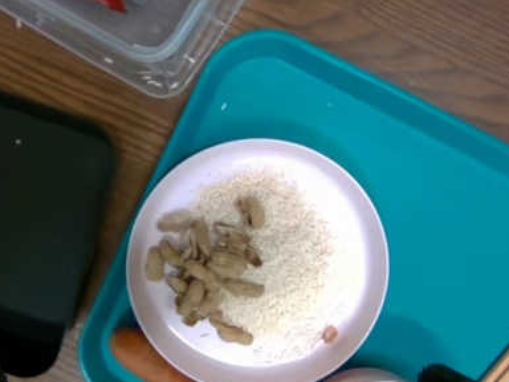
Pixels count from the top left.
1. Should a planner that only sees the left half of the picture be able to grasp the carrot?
yes
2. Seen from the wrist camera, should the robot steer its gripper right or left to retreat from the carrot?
right
